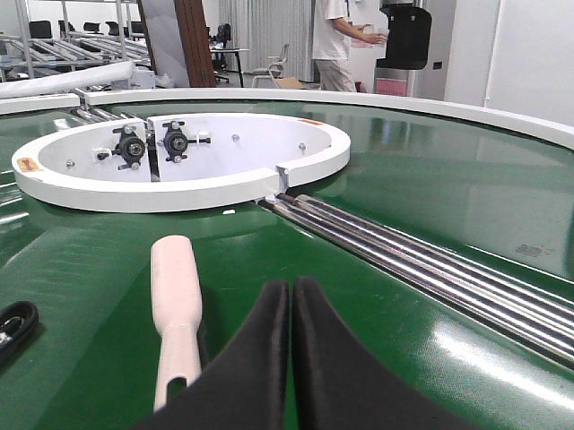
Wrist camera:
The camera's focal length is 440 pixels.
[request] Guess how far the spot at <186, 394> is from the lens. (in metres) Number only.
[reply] 0.070
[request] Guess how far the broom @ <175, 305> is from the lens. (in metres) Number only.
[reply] 0.329
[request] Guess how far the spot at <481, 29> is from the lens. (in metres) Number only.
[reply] 3.338
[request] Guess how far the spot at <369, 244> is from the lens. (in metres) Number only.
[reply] 0.558
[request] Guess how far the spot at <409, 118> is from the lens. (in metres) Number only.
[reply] 1.341
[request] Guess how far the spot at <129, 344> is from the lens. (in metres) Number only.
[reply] 0.377
